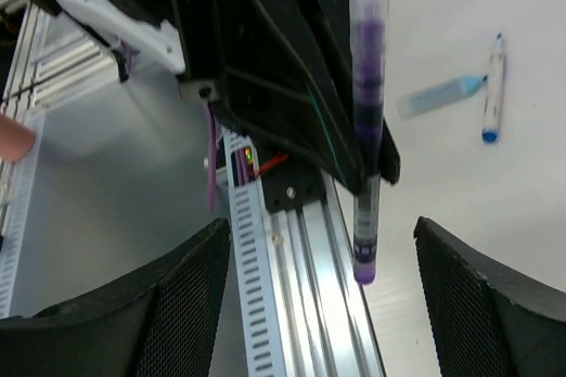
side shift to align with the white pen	Right: 18.7 centimetres
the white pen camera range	45.6 centimetres
